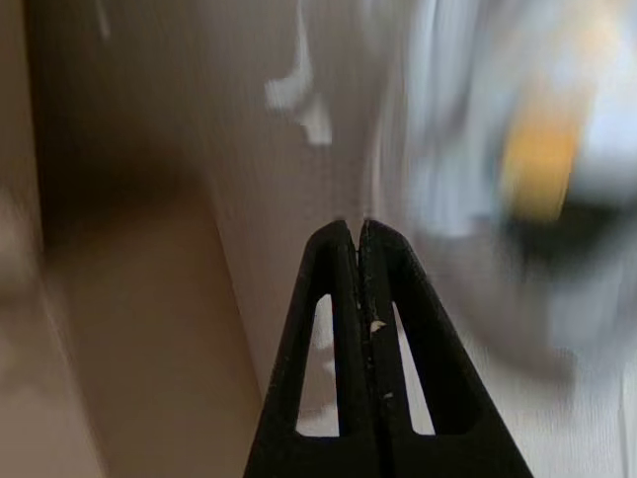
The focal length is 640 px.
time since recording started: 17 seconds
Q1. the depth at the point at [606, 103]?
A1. 8.8 inches

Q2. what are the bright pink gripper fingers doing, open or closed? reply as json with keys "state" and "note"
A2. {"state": "closed", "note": "the gripper fingers are black, not bright pink"}

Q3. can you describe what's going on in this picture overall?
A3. a black two-fingered gripper points up from the bottom of the frame, with its tips together. behind it is a blurry brownish-grey surface with some pale marks, and a plain tan area on the left. on the upper right there's a smeared whitish shape with a yellow-orange patch and something dark below it.

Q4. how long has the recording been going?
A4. it's been going for 17 seconds.

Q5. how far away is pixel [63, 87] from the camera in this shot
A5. 9.9 inches

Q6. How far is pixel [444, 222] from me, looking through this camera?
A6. 9.6 inches

